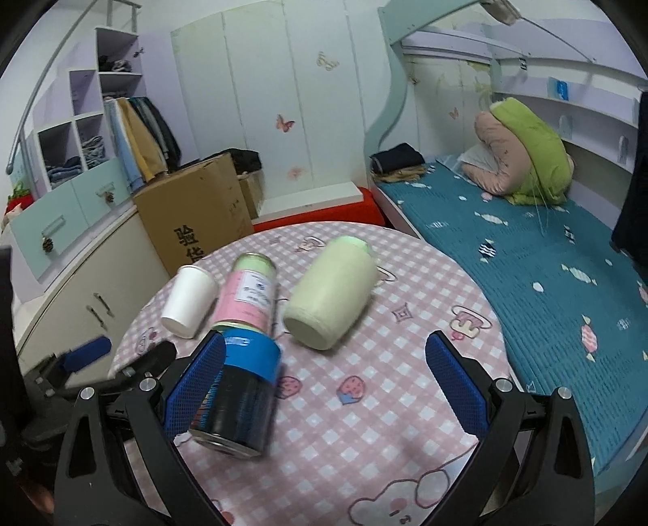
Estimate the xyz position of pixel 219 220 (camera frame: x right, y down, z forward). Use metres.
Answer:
(-0.454, -0.187, 1.020)

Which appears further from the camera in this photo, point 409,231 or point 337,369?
point 409,231

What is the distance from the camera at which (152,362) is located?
0.373 feet

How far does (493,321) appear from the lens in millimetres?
237

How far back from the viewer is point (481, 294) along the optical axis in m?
0.28

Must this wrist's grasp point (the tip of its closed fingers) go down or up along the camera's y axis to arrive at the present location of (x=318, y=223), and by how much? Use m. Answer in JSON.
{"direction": "up", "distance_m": 0.119}

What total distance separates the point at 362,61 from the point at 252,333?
1.74m

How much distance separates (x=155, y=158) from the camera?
1.05 m

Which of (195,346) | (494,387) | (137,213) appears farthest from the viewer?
(137,213)

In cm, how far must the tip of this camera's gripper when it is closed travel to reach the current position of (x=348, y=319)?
12.3

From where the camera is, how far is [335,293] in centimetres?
24.4

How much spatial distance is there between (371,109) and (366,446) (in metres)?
1.75

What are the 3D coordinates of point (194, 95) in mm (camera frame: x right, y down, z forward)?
(-859, -1122, 1222)

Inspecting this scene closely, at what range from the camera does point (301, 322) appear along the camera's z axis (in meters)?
0.23

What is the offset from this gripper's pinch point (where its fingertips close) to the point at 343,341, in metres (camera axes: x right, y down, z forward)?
(0.022, 0.051, 0.141)

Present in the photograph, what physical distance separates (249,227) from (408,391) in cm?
125.1

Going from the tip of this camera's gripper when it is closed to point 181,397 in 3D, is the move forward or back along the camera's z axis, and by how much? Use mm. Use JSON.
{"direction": "back", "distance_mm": 62}

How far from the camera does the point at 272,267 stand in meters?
0.34

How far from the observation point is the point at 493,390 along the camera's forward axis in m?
0.06

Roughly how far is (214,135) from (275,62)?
643 mm

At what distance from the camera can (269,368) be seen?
0.21 metres

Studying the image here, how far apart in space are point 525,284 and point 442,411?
0.68 meters

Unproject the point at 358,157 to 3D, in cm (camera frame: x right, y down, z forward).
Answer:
(24.6, -73.5, 161.2)

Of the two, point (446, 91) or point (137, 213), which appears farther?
point (446, 91)

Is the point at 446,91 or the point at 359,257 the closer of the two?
the point at 359,257

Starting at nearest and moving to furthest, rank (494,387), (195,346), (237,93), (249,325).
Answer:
(494,387) → (249,325) → (195,346) → (237,93)

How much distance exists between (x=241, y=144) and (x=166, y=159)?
0.51 m
